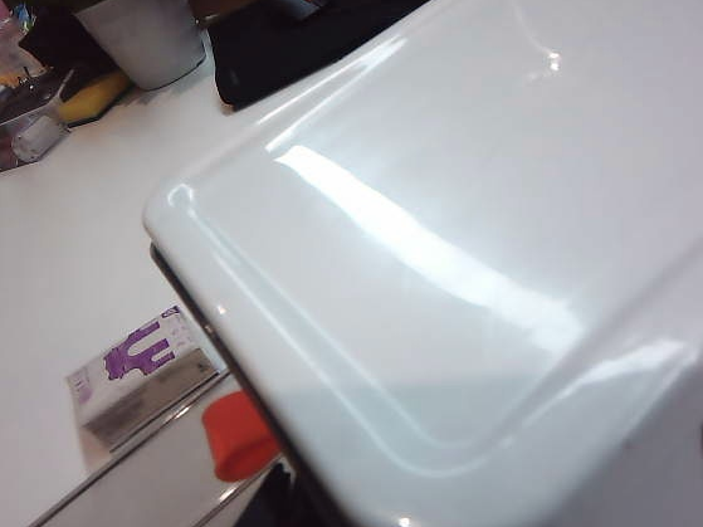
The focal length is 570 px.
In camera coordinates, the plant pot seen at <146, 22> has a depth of 0.79 m.
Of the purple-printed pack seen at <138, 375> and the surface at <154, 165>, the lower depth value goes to the purple-printed pack seen at <138, 375>.
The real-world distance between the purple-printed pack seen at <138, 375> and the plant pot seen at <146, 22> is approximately 0.64 m.
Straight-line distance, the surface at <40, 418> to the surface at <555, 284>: 0.38 m.
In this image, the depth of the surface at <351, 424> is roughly 0.08 m.
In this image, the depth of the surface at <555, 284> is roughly 0.08 m.
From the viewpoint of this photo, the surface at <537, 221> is 0.09 m away.
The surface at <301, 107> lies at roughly 0.16 m from the camera.
